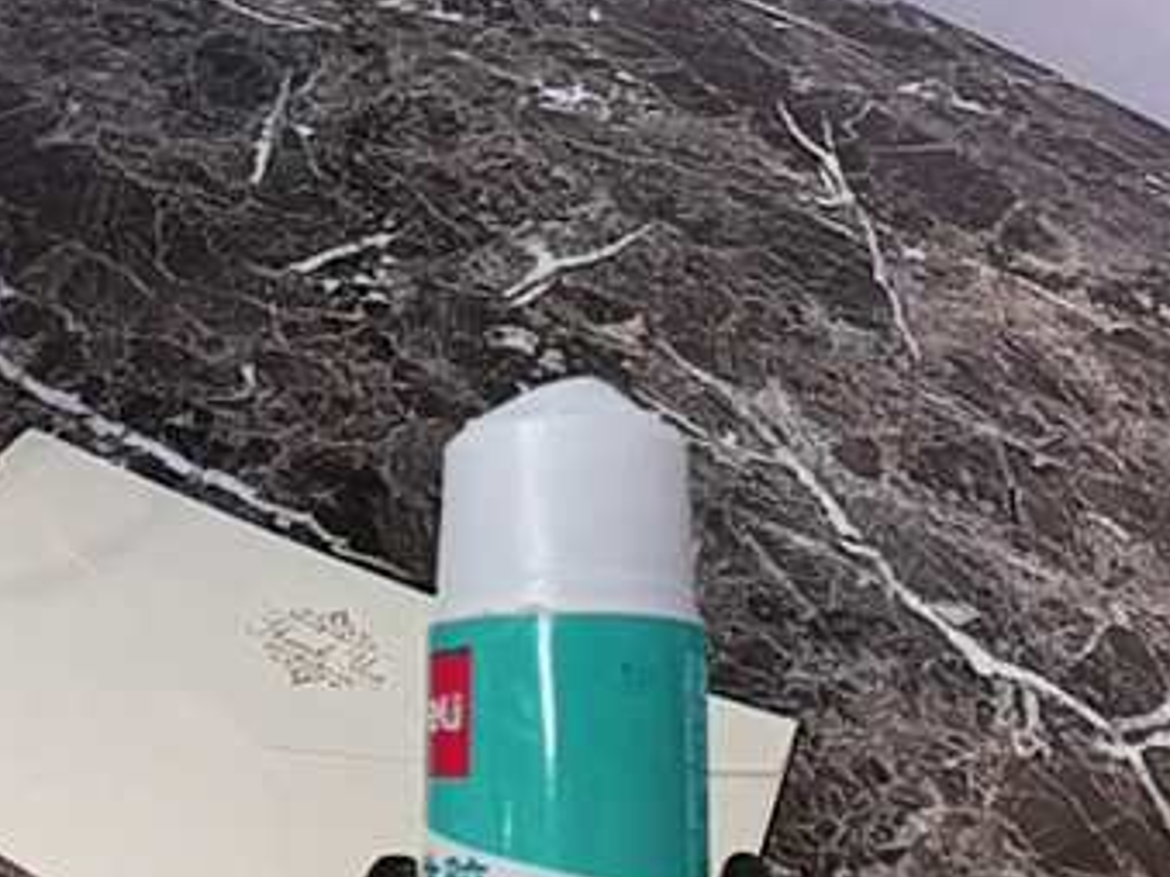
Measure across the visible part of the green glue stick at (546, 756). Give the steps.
Actual size ≈ 2.1 cm
Opposite edges: (429, 756), (705, 756)
Size in pixels = 705 − 429 = 276 px
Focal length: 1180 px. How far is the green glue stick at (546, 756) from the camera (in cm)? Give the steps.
Depth = focal length × actual size / size in pixels = 1180 × 2.1 / 276 = 9.0 cm
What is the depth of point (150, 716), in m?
0.24
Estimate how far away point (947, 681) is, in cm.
27.9
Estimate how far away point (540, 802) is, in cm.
8.0
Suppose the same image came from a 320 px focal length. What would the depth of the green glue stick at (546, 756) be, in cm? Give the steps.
Depth = focal length × actual size / size in pixels = 320 × 2.1 / 276 = 2.4 cm
